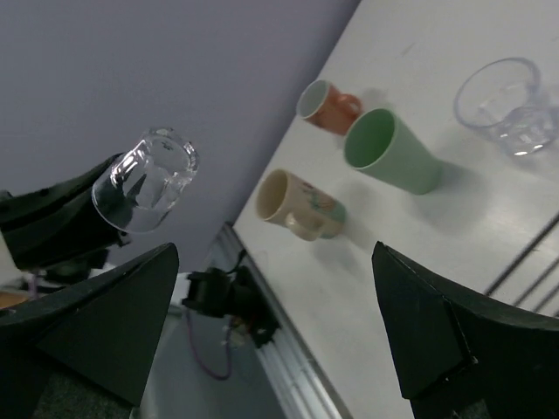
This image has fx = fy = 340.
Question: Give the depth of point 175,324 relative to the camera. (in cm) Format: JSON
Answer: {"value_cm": 99.0}

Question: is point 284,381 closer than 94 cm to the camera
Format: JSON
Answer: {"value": true}

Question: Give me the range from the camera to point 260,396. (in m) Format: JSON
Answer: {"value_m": 0.615}

